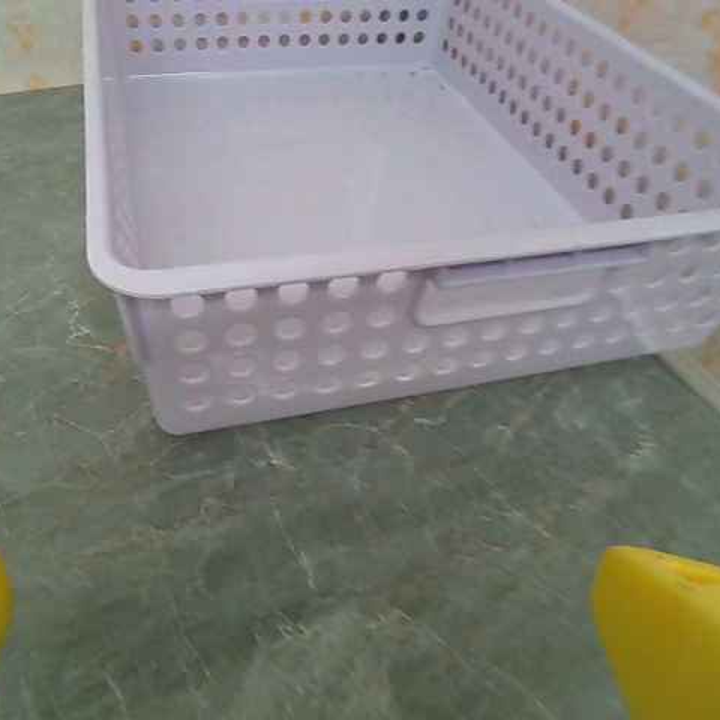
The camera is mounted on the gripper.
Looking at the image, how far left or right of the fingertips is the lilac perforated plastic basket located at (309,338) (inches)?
right: 0.1

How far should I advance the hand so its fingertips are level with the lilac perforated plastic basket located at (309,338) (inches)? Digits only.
3.4

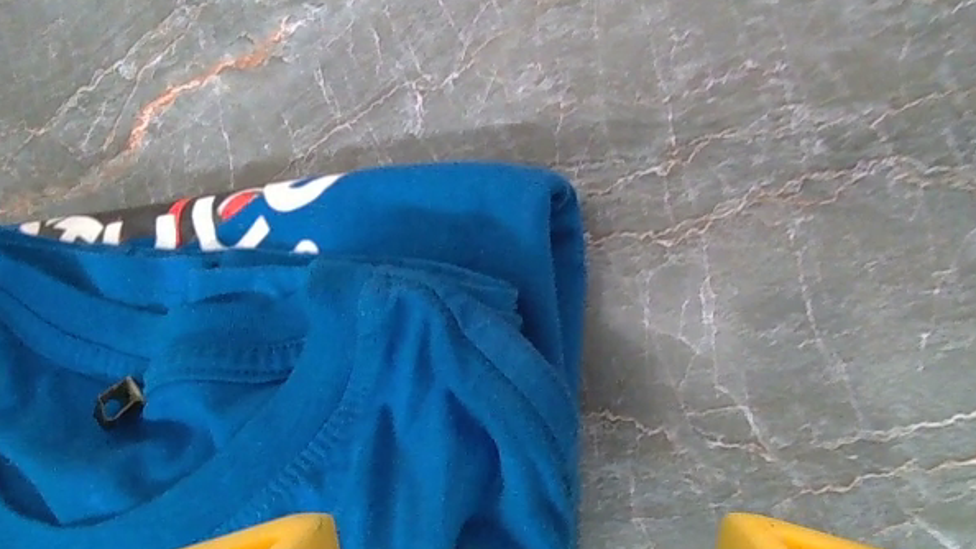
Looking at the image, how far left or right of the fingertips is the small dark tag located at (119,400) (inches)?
left: 4.7

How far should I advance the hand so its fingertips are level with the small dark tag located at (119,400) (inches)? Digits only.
3.4

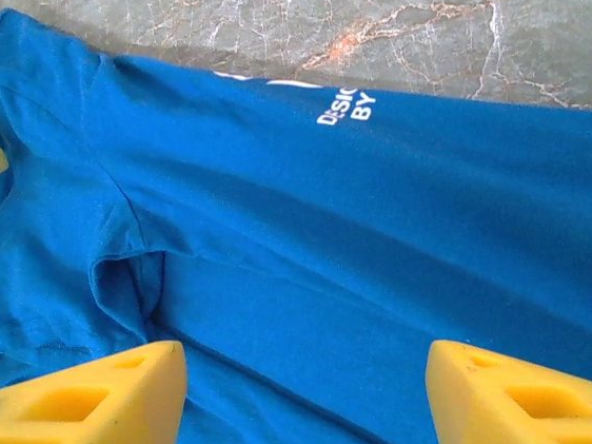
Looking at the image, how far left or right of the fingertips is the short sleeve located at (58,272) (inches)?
left: 5.8

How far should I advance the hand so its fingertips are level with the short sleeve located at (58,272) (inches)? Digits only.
5.2

